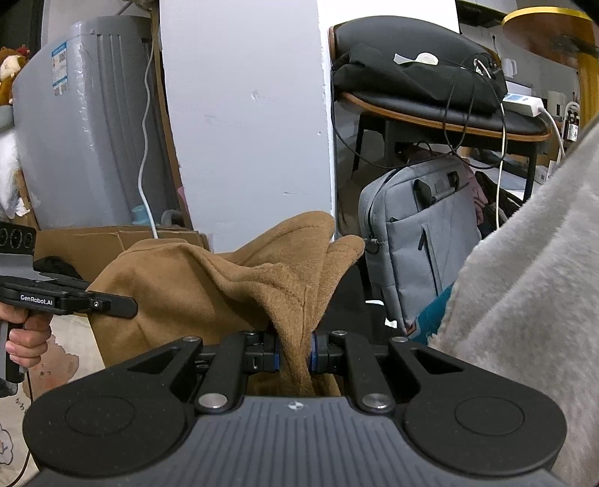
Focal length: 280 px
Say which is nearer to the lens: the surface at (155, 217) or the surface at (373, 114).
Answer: The surface at (373, 114)
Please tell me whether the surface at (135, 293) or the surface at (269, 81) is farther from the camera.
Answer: The surface at (269, 81)
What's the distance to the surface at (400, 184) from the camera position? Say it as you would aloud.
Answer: Forty-two centimetres
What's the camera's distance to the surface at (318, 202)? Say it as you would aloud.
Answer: Forty centimetres
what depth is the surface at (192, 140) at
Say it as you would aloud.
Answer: Thirty-seven centimetres
